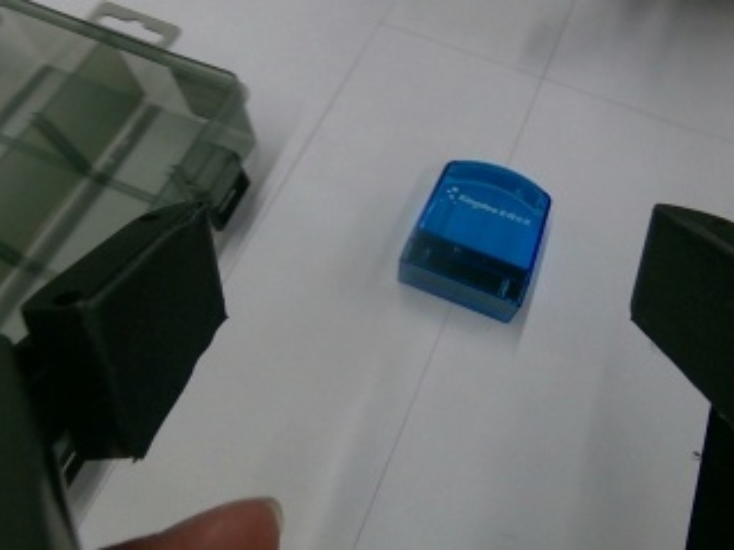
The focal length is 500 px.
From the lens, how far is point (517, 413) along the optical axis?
0.626 ft

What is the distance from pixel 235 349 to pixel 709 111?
26.0 cm

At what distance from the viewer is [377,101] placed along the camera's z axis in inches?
9.89

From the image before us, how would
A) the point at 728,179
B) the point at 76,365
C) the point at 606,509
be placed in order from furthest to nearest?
1. the point at 728,179
2. the point at 606,509
3. the point at 76,365

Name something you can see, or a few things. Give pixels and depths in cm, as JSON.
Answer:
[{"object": "small blue box", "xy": [475, 237], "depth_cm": 19.8}, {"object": "case", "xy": [49, 161], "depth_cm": 21.4}, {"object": "white desk", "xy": [622, 138], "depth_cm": 24.0}]

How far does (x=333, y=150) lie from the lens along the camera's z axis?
0.240m

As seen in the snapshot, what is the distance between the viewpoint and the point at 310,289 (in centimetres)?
21.3

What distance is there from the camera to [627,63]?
10.19 inches

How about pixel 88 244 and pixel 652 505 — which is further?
pixel 88 244

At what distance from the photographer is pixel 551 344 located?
7.92 inches

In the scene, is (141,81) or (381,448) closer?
(381,448)

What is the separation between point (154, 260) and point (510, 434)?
0.509ft

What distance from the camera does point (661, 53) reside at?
0.858ft

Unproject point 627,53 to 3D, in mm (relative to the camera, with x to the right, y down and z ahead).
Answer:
(142, -121, 262)

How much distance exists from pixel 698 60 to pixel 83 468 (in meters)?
0.348

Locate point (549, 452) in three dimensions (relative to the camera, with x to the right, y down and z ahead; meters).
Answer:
(0.069, 0.068, 0.185)

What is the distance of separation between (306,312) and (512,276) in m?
0.085

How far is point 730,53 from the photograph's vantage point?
260mm
